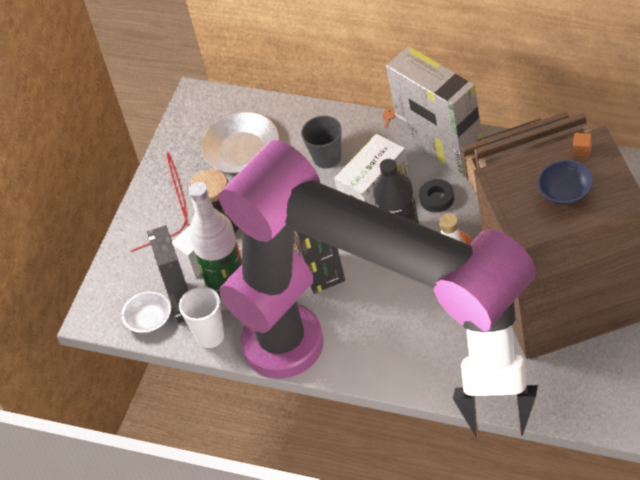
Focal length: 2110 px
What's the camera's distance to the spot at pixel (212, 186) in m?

approximately 3.79 metres

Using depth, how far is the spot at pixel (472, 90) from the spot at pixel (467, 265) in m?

approximately 0.61 metres

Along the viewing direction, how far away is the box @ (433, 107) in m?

approximately 3.78 metres

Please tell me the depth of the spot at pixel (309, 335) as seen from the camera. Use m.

approximately 3.67 metres

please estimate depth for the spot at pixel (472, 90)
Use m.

approximately 3.74 metres

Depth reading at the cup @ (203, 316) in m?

approximately 3.73 metres

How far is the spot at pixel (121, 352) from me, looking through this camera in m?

approximately 3.77 metres

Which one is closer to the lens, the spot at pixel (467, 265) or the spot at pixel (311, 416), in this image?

the spot at pixel (467, 265)

